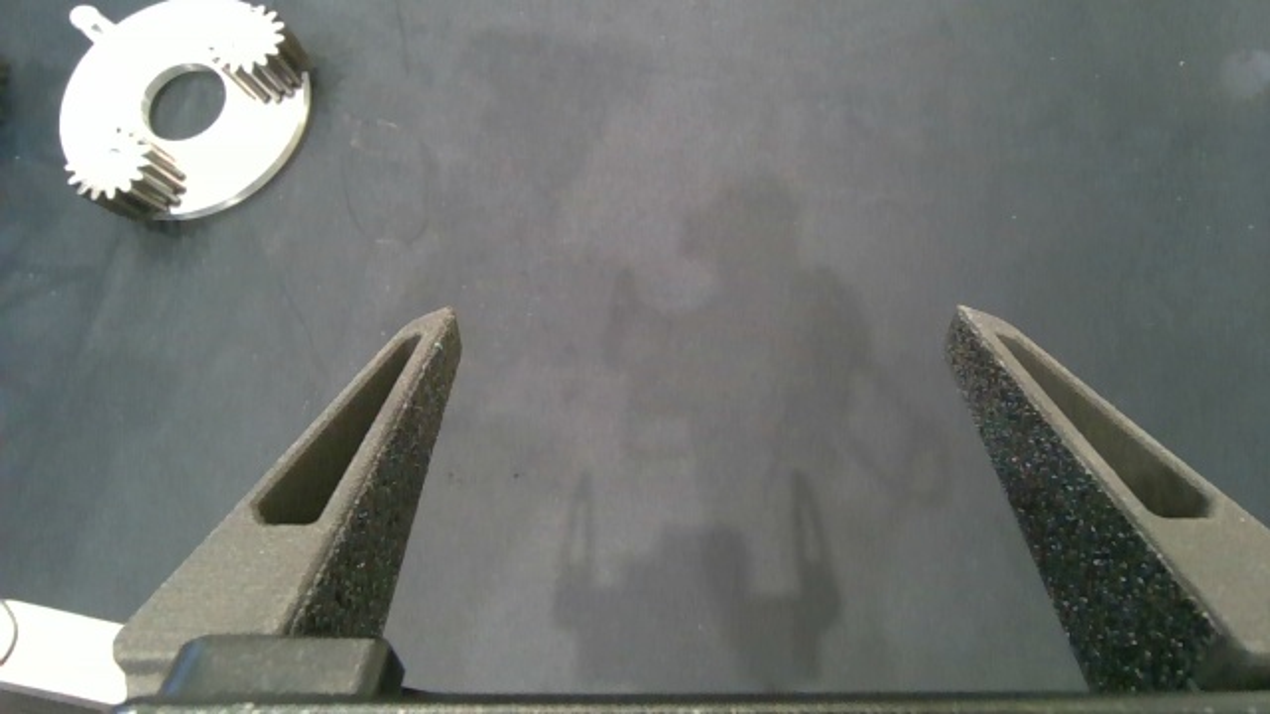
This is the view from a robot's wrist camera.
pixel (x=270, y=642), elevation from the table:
9.9 in
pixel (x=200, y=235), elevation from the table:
0.0 in
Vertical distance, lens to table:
12.5 in
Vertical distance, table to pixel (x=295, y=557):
9.6 in
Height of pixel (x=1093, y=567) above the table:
9.0 in
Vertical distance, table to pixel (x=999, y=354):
8.3 in
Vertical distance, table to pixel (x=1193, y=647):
9.6 in
